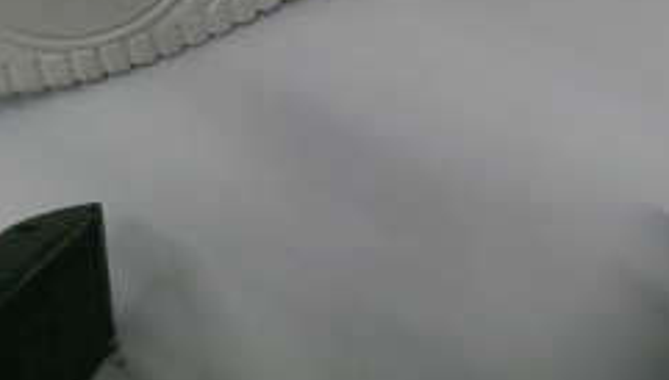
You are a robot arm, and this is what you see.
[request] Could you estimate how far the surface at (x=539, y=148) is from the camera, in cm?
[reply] The z-distance from the camera to the surface at (x=539, y=148) is 11.3 cm.
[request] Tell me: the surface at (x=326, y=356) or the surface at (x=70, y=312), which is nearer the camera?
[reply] Between the surface at (x=326, y=356) and the surface at (x=70, y=312), the one more in the foreground is the surface at (x=70, y=312).
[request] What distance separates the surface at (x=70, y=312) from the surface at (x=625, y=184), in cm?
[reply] The distance from the surface at (x=70, y=312) to the surface at (x=625, y=184) is 9.4 cm.
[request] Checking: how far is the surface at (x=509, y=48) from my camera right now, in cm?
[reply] The surface at (x=509, y=48) is at a depth of 12.3 cm.
